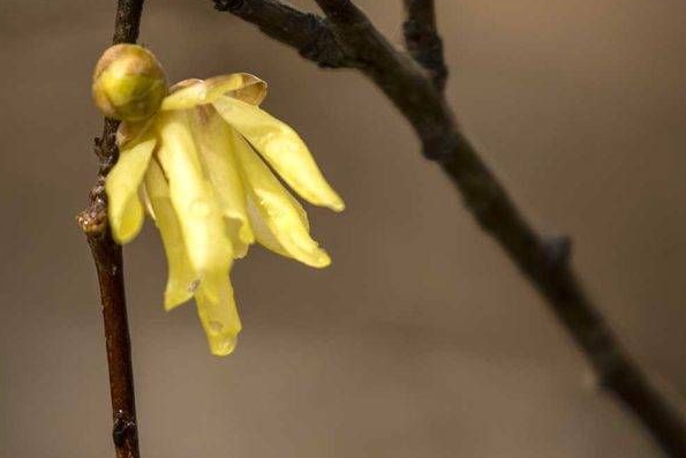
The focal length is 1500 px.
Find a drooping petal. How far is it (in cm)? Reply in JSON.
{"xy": [193, 195], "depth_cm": 13.5}
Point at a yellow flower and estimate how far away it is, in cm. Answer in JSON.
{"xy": [209, 184], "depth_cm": 13.9}
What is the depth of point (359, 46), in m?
0.134
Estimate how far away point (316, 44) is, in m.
0.135
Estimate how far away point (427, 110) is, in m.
0.135
